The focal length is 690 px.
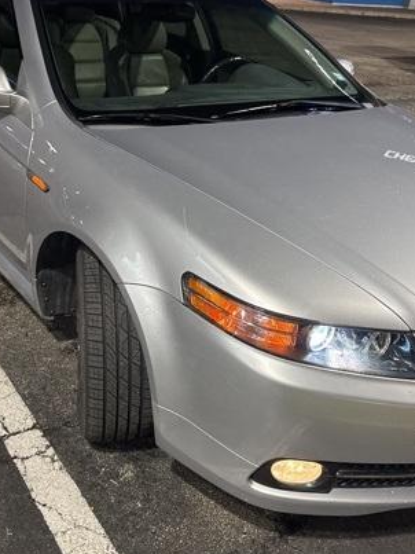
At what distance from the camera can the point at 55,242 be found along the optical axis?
2.54 m

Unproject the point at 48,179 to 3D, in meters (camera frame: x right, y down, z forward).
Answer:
(-0.58, -0.35, 2.46)

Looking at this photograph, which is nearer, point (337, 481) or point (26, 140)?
point (337, 481)

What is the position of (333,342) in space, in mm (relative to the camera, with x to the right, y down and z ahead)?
(336, 176, 1853)

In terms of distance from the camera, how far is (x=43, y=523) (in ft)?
7.30

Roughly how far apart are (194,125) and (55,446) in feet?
4.36

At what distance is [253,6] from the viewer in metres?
3.62

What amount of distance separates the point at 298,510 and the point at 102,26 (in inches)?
89.4

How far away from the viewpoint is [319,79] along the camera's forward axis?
3379 mm

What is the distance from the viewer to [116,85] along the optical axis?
2942mm

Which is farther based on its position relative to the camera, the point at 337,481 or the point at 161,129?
the point at 161,129

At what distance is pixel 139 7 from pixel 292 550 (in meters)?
2.45

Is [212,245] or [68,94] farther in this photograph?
[68,94]

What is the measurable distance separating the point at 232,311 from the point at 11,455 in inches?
45.3

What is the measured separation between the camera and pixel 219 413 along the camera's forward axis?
1898 millimetres

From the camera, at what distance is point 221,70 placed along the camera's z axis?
135 inches

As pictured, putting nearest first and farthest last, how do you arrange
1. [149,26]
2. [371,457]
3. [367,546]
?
[371,457], [367,546], [149,26]

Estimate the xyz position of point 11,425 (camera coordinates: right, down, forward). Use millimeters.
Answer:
(-757, 573, 2635)

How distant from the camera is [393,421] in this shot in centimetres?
184

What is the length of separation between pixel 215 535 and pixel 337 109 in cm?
190

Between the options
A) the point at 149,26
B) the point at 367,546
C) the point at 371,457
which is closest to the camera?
the point at 371,457

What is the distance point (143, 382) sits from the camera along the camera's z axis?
7.38 feet

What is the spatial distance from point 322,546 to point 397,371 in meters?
0.75
